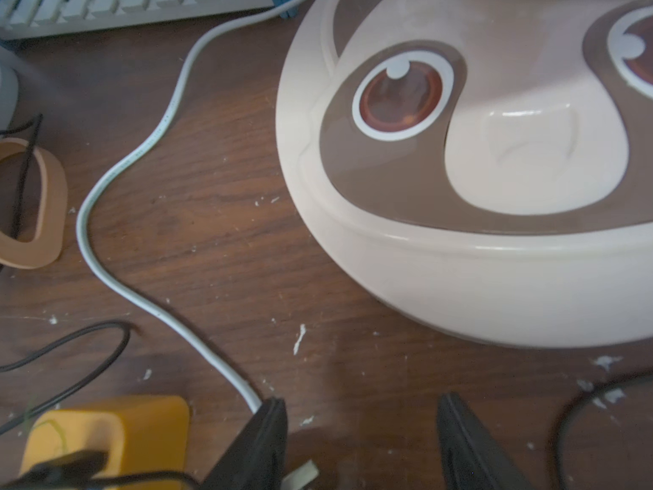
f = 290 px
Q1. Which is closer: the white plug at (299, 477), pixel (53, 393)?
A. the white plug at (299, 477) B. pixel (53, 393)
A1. A

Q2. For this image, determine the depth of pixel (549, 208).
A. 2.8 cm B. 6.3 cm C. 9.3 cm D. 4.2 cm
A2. C

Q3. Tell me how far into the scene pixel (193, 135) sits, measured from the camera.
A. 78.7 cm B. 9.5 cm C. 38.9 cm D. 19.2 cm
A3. D

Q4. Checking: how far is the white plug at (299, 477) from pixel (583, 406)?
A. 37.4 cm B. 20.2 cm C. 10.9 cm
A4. C

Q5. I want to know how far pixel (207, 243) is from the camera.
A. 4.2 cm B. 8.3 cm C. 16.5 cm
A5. C

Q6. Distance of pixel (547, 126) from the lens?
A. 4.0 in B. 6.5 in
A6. A

